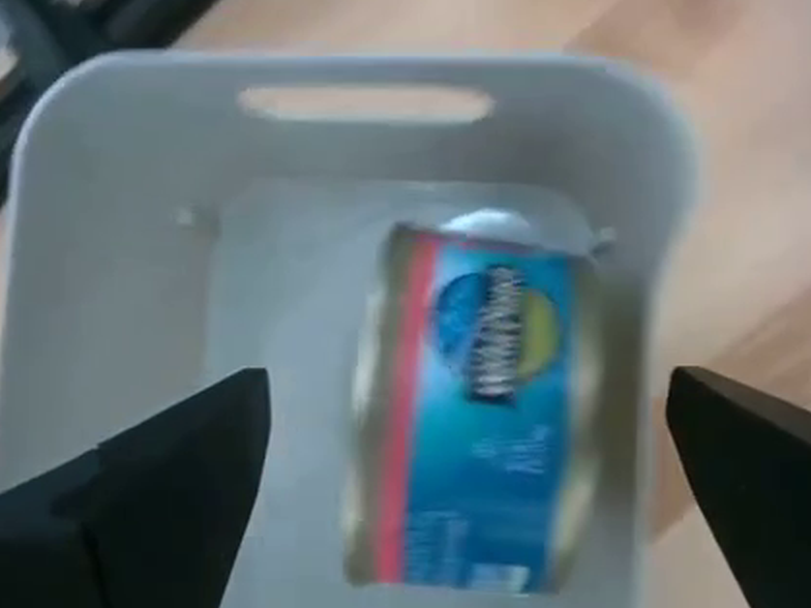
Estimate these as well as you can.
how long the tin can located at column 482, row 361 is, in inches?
It's about 2.6 in long.
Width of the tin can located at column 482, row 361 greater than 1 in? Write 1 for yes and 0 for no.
1
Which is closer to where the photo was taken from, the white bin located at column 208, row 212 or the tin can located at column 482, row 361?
The tin can is in front.
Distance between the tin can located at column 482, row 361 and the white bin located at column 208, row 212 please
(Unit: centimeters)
I get 12.0 cm.
